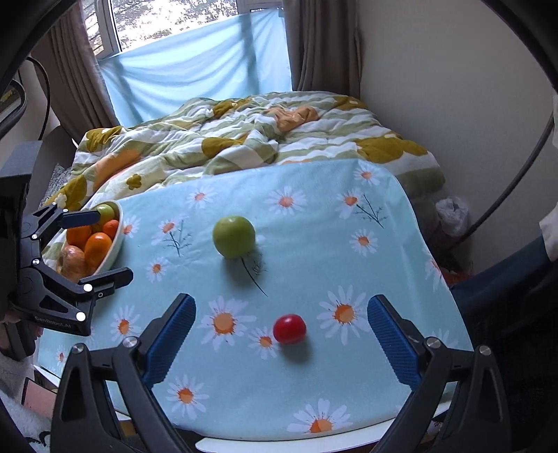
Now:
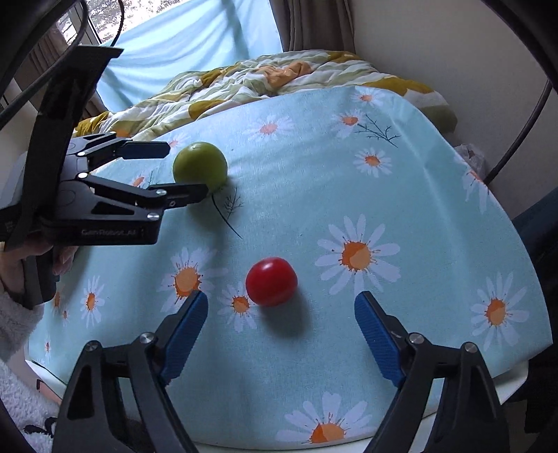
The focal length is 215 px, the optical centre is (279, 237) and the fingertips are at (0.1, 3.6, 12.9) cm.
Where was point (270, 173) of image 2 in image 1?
[287, 245]
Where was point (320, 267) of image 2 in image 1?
[320, 320]
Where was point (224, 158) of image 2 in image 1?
[253, 230]
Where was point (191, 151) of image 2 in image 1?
[230, 223]
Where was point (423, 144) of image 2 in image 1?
[404, 229]
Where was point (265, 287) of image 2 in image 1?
[286, 333]
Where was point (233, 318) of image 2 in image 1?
[260, 350]
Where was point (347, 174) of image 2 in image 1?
[344, 252]
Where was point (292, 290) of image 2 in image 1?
[303, 335]
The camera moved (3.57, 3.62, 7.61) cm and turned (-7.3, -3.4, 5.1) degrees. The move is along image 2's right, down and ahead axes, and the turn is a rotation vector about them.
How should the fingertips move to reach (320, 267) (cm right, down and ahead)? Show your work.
Match in image 1: (320, 320)
Lens distortion: too large to triangulate
Estimated depth ≈ 15.4 cm
Right of the camera = (x - centre x) · depth / focal length = (320 - 279) · 15.4 / 215 = 2.9 cm
Down from the camera = (y - centre y) · depth / focal length = (267 - 237) · 15.4 / 215 = 2.1 cm
Offset = (right, down, depth) - fingertips = (2.9, 2.1, 15.4) - (0.1, 3.6, 12.9) = (2.8, -1.5, 2.5) cm
Would closing now pinch that exact spot? no
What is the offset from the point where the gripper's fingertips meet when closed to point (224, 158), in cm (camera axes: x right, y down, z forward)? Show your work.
Match in image 1: (253, 230)
Lens distortion: too large to triangulate
Estimated depth ≈ 19.7 cm
Right of the camera ≈ -5.5 cm
Down from the camera ≈ -7.9 cm
Offset = (right, down, depth) - fingertips = (-5.5, -7.9, 19.7) - (0.1, 3.6, 12.9) = (-5.6, -11.5, 6.8) cm
Would closing now pinch that exact spot? no
